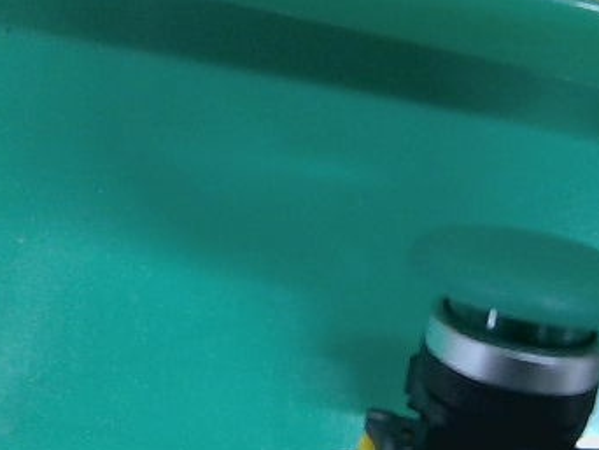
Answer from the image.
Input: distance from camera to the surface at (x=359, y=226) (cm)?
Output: It's roughly 18.7 cm from the lens.
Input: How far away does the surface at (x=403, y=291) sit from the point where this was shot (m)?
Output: 0.188 m.
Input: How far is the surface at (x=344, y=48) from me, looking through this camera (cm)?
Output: Its depth is about 17.9 cm.
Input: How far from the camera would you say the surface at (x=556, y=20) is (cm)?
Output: It's about 15.5 cm away.
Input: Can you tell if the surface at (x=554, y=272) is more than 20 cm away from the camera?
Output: No.
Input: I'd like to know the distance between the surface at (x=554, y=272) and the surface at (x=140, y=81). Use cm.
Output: I get 10.1 cm.
